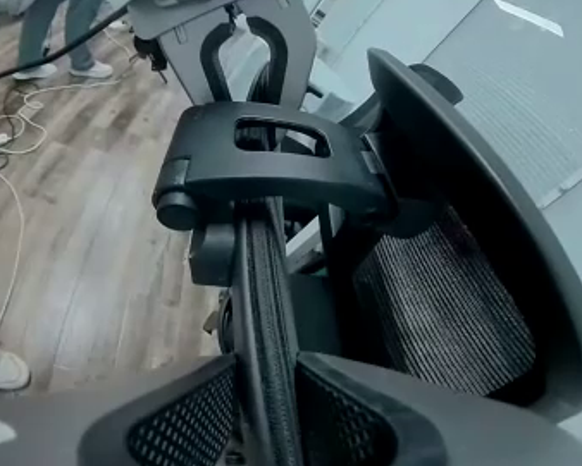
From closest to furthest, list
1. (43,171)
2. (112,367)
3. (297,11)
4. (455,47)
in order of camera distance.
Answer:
1. (297,11)
2. (112,367)
3. (43,171)
4. (455,47)

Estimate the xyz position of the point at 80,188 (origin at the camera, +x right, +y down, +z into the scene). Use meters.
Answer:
(-1.022, -0.221, 1.036)

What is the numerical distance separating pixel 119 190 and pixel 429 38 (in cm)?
215.2

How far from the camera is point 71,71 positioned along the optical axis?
1.32m

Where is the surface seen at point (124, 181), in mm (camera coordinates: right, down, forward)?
(-872, -275, 1208)

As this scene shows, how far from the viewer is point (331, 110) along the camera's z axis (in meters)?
1.58

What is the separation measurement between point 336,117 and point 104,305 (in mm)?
1683

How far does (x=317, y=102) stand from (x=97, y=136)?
131.8cm

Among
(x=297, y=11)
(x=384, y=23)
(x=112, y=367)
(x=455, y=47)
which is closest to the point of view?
(x=297, y=11)

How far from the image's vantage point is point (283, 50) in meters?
0.16

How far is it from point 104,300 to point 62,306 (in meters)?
0.17

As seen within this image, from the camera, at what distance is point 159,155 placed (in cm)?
143.5

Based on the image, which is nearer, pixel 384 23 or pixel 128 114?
pixel 128 114

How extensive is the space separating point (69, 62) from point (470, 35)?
2.71 meters

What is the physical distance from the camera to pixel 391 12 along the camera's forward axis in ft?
6.02

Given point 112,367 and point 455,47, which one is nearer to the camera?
point 112,367

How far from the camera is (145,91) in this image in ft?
5.47

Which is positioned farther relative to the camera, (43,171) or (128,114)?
(128,114)

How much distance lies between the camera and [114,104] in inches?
56.42

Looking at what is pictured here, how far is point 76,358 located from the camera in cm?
71.1

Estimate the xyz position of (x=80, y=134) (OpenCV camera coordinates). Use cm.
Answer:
(-119.1, -56.5, 116.9)

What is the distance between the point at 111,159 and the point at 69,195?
1.094 feet

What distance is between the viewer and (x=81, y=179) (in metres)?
1.06
